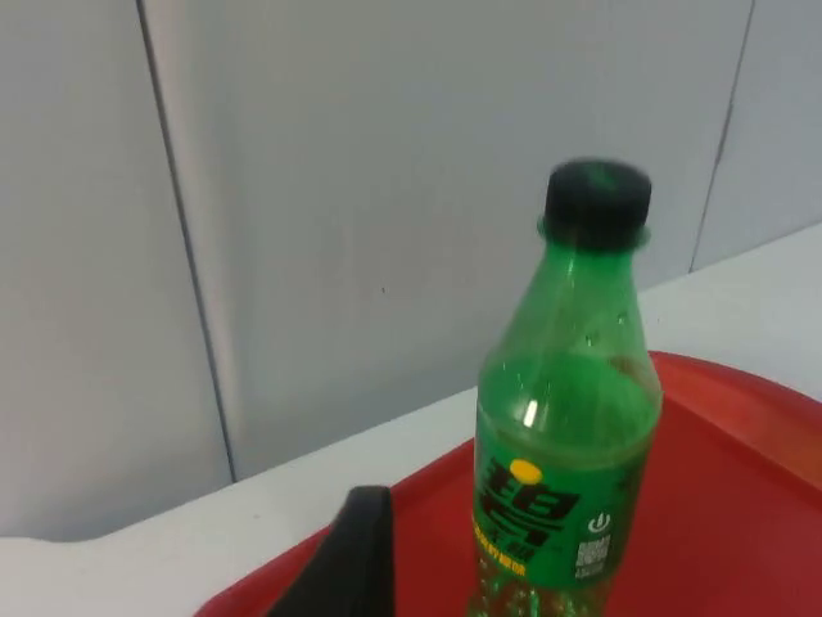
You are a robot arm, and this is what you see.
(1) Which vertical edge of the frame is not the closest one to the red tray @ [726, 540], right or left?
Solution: left
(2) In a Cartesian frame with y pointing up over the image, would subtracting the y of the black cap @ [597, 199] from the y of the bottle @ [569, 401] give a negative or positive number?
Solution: negative
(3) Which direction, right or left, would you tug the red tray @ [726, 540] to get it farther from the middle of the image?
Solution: right
